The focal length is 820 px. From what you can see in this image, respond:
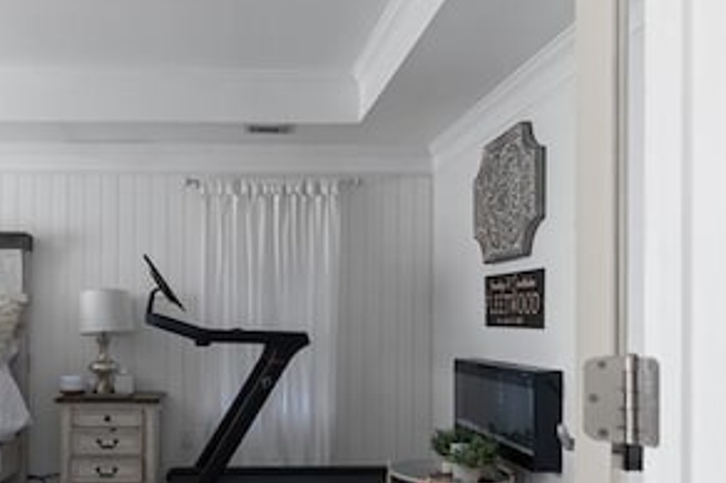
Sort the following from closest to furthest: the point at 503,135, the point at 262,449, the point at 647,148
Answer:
the point at 647,148 < the point at 503,135 < the point at 262,449

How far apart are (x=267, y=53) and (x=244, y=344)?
1.83 metres

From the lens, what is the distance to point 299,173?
545cm

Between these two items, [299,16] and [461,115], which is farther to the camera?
[461,115]

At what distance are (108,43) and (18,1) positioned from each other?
0.60 m

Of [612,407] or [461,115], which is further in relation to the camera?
[461,115]

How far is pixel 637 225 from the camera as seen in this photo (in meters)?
2.45

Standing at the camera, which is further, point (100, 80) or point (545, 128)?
point (100, 80)

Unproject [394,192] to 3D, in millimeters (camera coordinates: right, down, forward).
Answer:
(184, -311, 5635)

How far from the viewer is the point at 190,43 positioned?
4136 mm

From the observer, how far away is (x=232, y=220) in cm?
535

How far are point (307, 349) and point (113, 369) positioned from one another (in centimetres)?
124

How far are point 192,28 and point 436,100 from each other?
1289mm

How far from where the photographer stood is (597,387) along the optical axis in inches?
35.0

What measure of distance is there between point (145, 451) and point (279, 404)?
3.04 ft

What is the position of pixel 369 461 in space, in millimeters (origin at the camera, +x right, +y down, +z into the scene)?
(35, 1471, 5454)

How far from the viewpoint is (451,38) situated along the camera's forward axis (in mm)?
3467

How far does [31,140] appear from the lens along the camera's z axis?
5.08 m

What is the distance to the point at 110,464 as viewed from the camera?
4683mm

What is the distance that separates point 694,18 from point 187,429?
4.87 m

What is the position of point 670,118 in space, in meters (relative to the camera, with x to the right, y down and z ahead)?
(0.28, -0.11, 0.83)

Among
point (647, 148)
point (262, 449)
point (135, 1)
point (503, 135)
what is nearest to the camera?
point (647, 148)

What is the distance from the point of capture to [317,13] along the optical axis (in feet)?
12.5
